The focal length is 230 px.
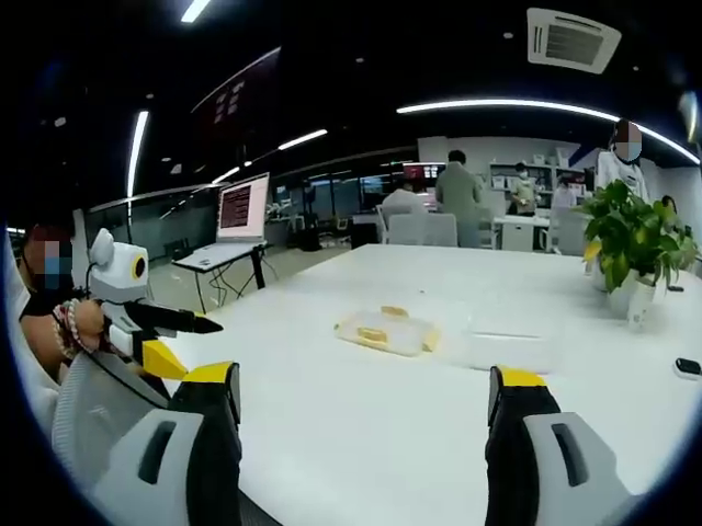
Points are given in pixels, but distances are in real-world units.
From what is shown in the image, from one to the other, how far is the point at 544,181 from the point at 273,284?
6199 millimetres

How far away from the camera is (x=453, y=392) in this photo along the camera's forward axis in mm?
265

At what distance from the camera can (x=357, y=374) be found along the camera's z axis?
13.03 inches

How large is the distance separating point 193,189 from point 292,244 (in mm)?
2977

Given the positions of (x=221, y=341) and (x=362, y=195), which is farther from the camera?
(x=362, y=195)

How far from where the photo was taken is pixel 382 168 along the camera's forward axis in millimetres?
5289

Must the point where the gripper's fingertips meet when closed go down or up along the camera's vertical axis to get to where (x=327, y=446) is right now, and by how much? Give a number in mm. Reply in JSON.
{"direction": "down", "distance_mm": 149}

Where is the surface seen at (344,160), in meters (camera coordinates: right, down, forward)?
(-0.364, -2.621, 5.313)

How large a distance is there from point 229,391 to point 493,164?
6096 millimetres

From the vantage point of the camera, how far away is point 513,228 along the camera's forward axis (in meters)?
2.508

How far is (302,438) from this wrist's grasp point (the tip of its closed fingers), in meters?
0.189

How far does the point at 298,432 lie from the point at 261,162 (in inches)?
258.62

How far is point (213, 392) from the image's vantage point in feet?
0.231

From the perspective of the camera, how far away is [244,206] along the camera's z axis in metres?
0.794

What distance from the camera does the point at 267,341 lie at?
1.415 ft

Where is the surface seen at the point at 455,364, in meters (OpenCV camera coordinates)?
(0.151, 0.155, 0.322)

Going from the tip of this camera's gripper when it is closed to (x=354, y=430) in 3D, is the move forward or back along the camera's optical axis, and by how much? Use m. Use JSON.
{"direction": "forward", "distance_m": 0.099}

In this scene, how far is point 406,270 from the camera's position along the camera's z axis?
0.823m

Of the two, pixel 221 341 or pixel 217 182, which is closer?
pixel 221 341

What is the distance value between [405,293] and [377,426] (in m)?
0.422

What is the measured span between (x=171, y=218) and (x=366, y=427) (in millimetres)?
6101

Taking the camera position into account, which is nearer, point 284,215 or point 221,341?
point 221,341

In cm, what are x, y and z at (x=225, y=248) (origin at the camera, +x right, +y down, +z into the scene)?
(-50.7, -6.9, 77.1)

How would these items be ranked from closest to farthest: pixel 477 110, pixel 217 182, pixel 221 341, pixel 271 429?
pixel 271 429, pixel 221 341, pixel 477 110, pixel 217 182

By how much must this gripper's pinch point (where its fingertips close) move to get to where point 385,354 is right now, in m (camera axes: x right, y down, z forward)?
(0.032, 0.094, 0.245)

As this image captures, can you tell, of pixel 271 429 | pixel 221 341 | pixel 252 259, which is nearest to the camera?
pixel 271 429

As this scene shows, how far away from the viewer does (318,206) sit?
557.7 centimetres
